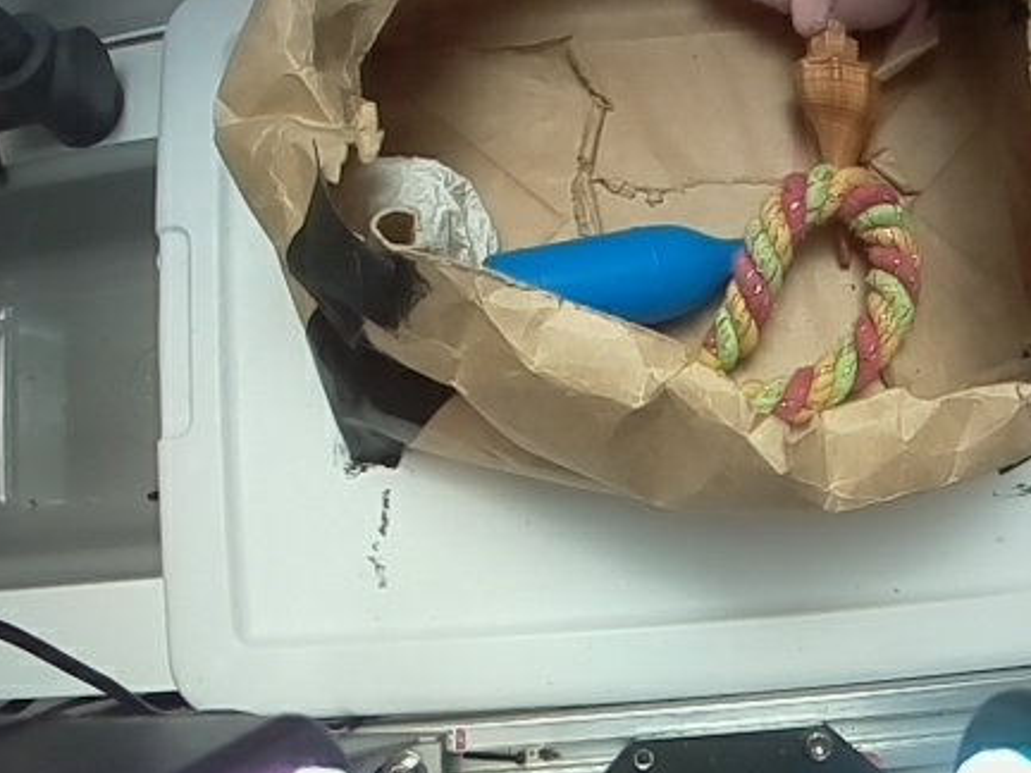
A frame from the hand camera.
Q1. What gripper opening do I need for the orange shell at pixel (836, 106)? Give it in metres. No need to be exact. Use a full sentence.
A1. The width across the orange shell at pixel (836, 106) works out to 0.03 metres.

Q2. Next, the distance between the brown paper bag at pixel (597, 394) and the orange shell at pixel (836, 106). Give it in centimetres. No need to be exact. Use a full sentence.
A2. The estimated distance from the orange shell at pixel (836, 106) to the brown paper bag at pixel (597, 394) is 16 centimetres.

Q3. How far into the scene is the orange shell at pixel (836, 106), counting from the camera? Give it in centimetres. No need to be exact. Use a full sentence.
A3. The orange shell at pixel (836, 106) has a depth from the camera of 27 centimetres.

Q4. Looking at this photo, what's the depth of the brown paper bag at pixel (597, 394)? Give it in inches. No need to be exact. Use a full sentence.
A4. The camera is separated from the brown paper bag at pixel (597, 394) by 7 inches.

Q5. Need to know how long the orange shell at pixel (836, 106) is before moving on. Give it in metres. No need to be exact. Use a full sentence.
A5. Tip to tip, the orange shell at pixel (836, 106) measures about 0.05 metres.

